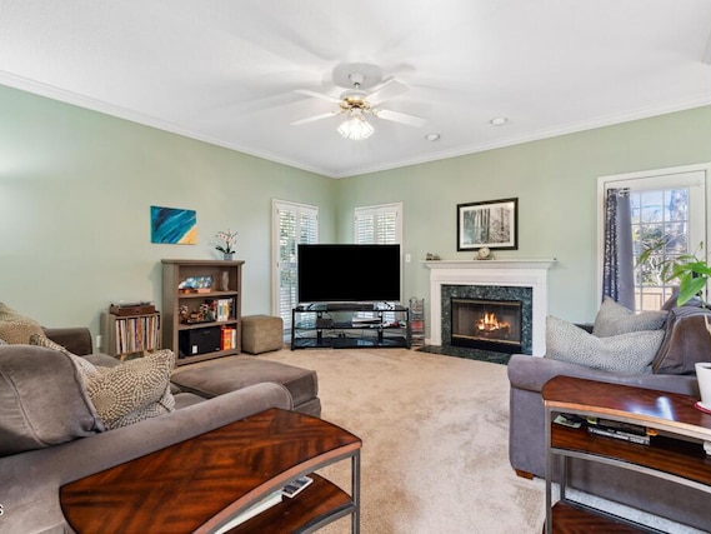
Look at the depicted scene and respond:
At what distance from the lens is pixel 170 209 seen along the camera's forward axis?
4265mm

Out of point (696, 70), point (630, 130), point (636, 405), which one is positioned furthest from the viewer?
point (630, 130)

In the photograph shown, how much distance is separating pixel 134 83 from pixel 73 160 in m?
1.02

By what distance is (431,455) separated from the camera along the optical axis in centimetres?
216

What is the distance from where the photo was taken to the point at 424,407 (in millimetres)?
2894

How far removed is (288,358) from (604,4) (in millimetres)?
4257

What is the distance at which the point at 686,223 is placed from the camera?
351 cm

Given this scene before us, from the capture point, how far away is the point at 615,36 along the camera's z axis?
100 inches

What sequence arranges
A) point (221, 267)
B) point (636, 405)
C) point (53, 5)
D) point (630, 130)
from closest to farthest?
point (636, 405)
point (53, 5)
point (630, 130)
point (221, 267)

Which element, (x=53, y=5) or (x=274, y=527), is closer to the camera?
(x=274, y=527)

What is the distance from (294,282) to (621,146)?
14.5 ft

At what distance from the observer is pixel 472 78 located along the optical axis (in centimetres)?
310

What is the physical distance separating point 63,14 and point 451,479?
364 cm

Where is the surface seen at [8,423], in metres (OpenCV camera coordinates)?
(-0.83, 0.37, 0.88)

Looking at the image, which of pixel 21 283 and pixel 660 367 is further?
pixel 21 283

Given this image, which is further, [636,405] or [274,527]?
[636,405]

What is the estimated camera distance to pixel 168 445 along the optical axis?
3.53ft

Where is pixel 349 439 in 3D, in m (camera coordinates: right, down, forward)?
(-0.02, 0.52, 1.11)

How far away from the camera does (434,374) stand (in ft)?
12.3

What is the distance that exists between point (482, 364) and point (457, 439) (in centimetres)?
194

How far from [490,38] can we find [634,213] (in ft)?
8.23

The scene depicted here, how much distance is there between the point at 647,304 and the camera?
3.70 meters

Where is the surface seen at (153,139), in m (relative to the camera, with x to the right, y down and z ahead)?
(-2.25, -1.42, 4.12)
